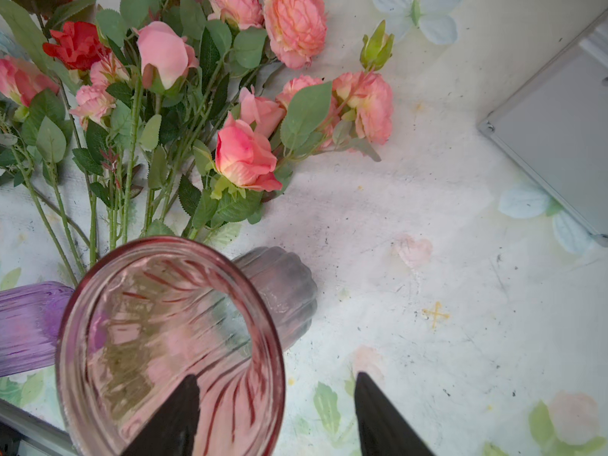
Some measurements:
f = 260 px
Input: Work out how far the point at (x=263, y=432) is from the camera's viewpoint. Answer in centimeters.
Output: Roughly 9.5 centimeters.
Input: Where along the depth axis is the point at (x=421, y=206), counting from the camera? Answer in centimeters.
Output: Roughly 29.6 centimeters.
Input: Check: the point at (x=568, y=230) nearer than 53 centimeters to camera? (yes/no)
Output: Yes.
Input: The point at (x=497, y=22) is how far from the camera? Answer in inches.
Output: Roughly 12.0 inches.
